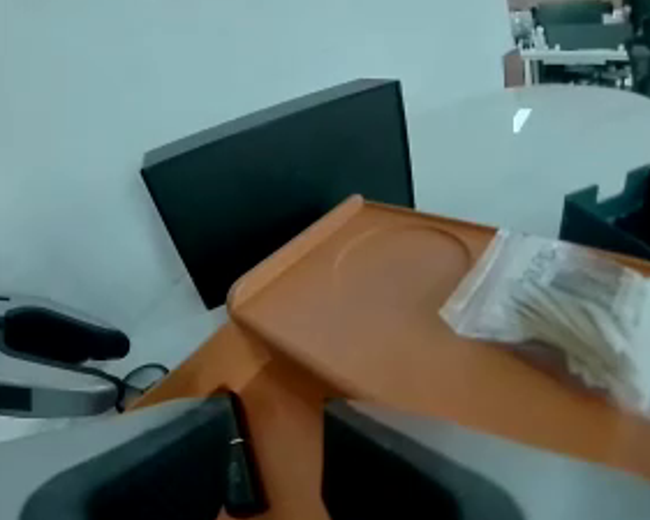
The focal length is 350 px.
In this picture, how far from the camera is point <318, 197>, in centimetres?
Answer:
Around 31.7 cm.
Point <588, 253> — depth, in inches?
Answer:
It's 5.8 in away.
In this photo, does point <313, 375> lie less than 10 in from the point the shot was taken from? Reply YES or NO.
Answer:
YES
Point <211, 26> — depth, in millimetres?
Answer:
About 367 mm from the camera.
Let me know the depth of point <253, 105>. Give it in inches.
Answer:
The depth is 17.6 in.
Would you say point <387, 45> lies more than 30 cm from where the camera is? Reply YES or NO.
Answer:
YES
